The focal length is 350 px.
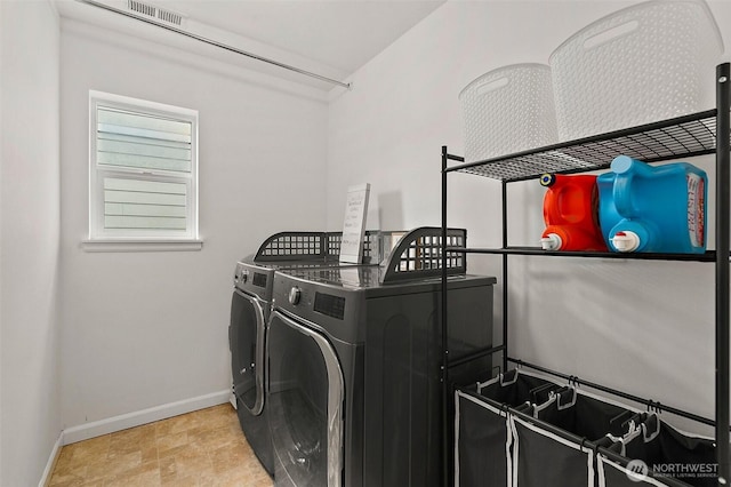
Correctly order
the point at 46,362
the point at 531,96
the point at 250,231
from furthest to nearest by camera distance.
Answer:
1. the point at 250,231
2. the point at 46,362
3. the point at 531,96

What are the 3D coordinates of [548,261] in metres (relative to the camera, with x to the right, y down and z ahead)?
(0.79, 0.08, 1.52)

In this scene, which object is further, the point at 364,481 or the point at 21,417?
the point at 21,417

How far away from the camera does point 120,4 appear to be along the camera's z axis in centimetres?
204

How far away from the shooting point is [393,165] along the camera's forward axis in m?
2.40

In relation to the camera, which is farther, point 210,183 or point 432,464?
point 210,183

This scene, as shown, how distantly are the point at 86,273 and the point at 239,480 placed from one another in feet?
5.16

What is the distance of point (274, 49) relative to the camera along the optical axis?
2.52 metres

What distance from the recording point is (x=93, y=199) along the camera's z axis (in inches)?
91.4

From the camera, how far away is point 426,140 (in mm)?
2127

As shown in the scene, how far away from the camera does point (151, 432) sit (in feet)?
7.52

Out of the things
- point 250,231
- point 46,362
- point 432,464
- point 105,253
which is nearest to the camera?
point 432,464

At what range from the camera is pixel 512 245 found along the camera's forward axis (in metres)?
1.64

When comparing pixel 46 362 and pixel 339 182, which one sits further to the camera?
pixel 339 182

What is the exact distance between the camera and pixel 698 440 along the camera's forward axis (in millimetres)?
995

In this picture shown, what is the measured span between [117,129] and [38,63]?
76 cm

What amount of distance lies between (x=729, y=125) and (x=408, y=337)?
99 cm

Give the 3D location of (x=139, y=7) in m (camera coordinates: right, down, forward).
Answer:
(-1.31, -1.36, 2.05)

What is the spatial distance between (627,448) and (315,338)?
0.96 metres

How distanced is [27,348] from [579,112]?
7.42ft

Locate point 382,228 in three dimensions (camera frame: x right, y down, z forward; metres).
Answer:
(0.12, -0.11, 2.50)

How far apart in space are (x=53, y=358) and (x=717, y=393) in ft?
9.26

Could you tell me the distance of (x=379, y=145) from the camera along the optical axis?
2.53 metres
